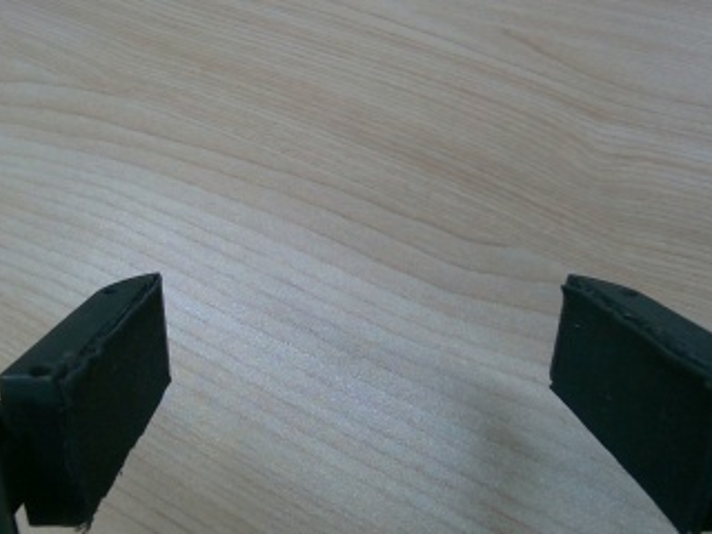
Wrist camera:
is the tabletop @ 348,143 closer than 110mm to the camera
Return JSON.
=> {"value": false}
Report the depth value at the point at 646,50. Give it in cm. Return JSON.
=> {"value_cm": 19.0}
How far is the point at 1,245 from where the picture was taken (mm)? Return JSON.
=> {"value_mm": 156}
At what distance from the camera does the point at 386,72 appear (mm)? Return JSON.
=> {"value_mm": 189}
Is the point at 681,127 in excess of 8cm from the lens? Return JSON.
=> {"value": true}
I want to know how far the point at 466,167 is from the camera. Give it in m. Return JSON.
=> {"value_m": 0.166}
